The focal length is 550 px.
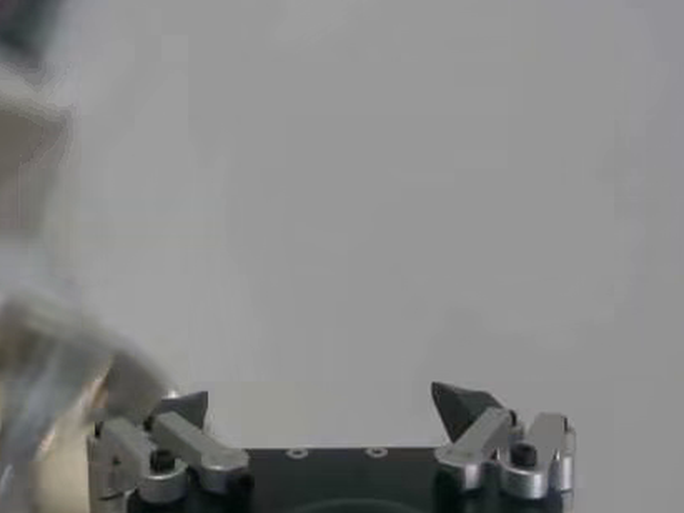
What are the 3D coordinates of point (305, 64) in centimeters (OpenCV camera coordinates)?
(-4.2, -21.2, 61.3)

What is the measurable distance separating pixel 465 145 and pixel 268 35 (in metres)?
0.284

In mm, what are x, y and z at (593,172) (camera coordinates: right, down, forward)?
(196, -66, 448)

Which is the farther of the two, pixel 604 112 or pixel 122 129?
pixel 122 129

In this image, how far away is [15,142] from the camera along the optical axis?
0.859m

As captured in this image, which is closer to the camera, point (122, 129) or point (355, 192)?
point (355, 192)

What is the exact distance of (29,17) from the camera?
898mm

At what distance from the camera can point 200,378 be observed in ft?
2.108

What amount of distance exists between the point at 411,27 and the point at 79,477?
1.598ft

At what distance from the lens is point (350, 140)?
57.5 centimetres

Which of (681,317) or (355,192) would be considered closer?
(681,317)

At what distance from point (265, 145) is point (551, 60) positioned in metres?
0.306

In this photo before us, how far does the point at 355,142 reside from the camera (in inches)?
22.49

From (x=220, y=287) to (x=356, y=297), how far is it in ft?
0.595

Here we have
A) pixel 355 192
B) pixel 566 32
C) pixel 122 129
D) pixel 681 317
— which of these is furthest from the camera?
pixel 122 129

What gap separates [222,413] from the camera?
2.034ft

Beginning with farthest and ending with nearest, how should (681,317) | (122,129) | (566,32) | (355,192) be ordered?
(122,129) > (355,192) > (566,32) > (681,317)

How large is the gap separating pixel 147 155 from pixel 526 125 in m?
0.485

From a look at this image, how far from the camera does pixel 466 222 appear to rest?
0.506m

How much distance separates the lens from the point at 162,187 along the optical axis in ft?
2.320

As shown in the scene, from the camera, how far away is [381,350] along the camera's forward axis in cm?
53.4

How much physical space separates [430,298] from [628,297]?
0.161 metres

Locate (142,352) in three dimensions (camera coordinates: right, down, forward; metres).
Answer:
(-0.260, 0.124, 0.697)
